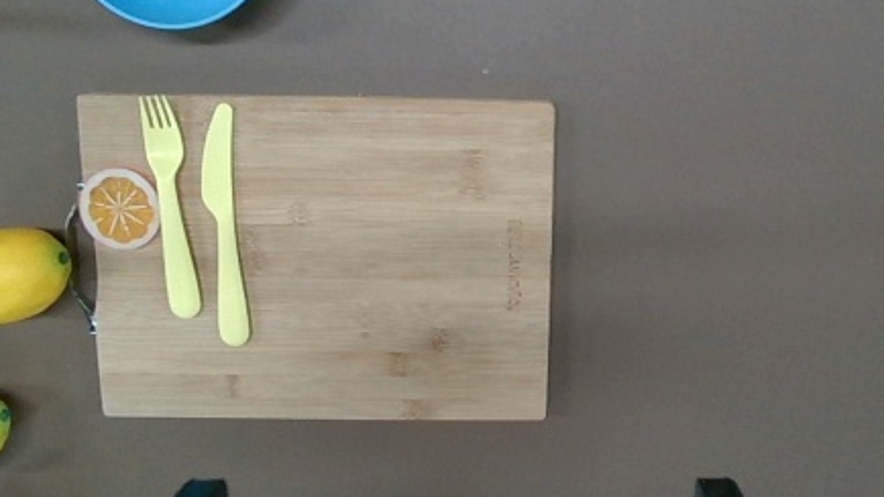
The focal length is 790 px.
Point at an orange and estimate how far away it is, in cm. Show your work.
Location: (121, 200)
Endpoints: (80, 209), (157, 209)
Span in the image = 157 - 80 = 77 px
Actual span: about 5.5 cm
Depth = focal length * actual span / span in the image = 790 * 5.5 / 77 = 56.4 cm
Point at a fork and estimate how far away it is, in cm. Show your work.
Location: (166, 149)
Endpoints: (156, 96), (190, 316)
Span in the image = sqrt((190 - 156)^2 + (316 - 96)^2) = 223 px
Actual span: about 15.7 cm
Depth = focal length * actual span / span in the image = 790 * 15.7 / 223 = 55.6 cm
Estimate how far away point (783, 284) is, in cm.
59.0
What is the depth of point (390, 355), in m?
0.580
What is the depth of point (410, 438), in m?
0.603
